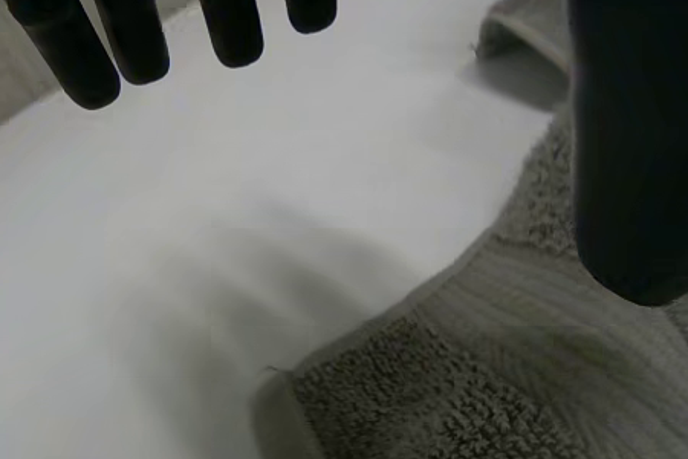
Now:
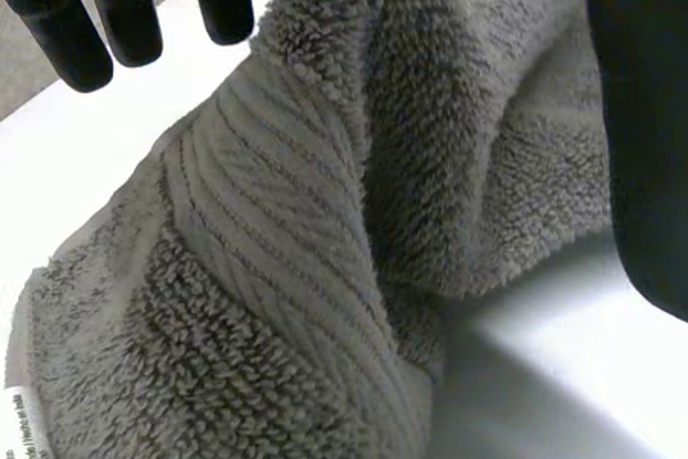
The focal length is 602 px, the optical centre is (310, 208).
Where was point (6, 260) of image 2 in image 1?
out of view
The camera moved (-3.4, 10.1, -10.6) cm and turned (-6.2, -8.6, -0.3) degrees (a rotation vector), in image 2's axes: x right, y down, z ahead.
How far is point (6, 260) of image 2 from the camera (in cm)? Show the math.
Match in image 1: out of view, so can't triangulate
Depth ≈ 48.7 cm
